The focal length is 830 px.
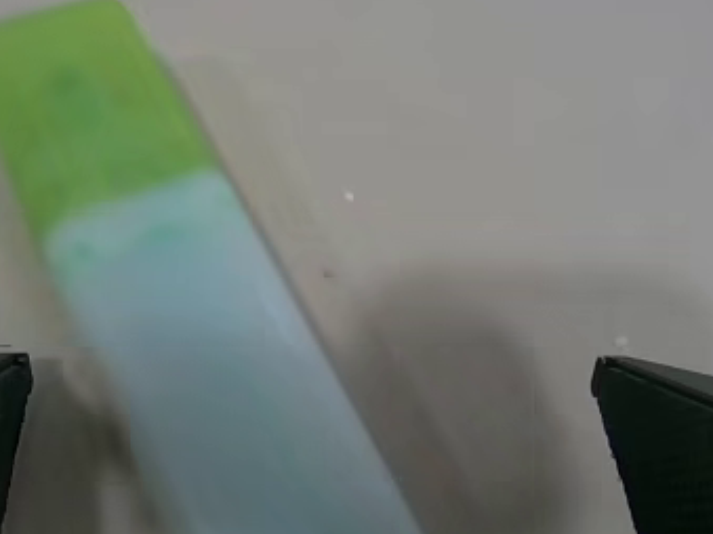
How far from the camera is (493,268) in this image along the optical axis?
122mm

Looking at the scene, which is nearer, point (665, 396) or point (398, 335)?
point (665, 396)

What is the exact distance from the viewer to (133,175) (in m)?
0.10

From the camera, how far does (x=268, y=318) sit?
0.10 meters

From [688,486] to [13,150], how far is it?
0.09 m

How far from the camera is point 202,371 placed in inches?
3.60

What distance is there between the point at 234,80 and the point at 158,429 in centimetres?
6.1

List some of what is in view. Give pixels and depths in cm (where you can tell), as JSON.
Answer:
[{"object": "table", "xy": [604, 62]}, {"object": "green highlighter", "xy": [221, 421], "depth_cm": 8.9}]

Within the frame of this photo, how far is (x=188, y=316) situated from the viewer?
0.308ft

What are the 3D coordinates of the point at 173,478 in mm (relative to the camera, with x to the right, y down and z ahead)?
(-20, 23, 87)

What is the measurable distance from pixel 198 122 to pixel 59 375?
0.143 ft

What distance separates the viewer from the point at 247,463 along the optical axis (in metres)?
0.09

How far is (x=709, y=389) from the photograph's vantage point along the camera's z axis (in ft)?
0.28

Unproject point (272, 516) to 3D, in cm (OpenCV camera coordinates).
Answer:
(-0.9, 2.6, 8.5)

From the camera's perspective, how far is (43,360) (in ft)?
0.33

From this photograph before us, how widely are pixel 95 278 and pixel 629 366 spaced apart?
0.203 feet
